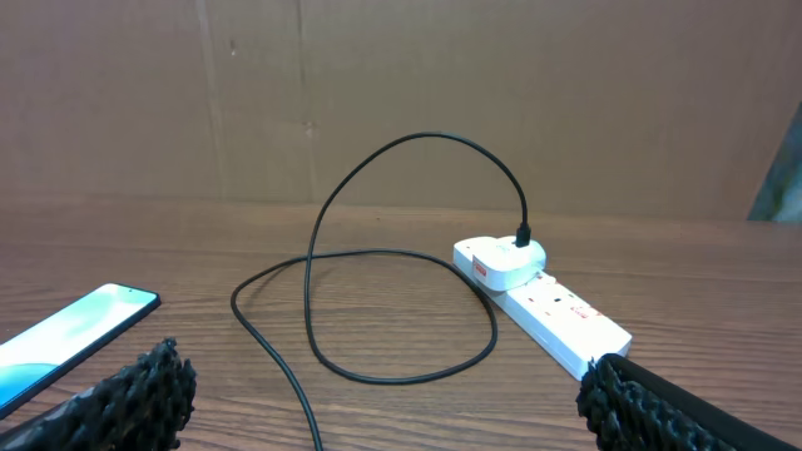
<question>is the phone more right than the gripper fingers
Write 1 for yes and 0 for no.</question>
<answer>0</answer>
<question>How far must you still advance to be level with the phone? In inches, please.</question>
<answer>7.4 inches</answer>
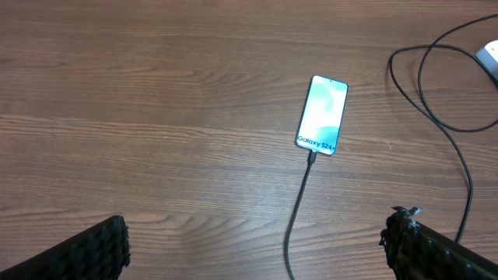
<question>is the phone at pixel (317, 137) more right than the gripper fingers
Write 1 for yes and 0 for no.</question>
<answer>1</answer>
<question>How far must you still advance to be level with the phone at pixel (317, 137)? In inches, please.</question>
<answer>14.1 inches</answer>
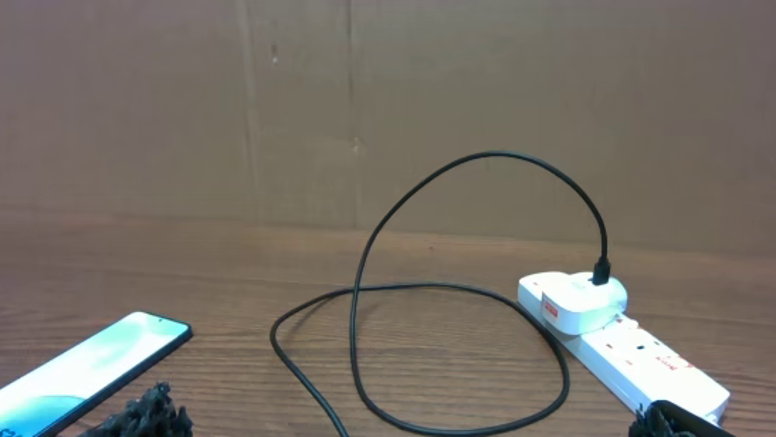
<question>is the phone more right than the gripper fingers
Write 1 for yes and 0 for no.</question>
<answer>0</answer>
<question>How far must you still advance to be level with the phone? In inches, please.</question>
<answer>6.7 inches</answer>
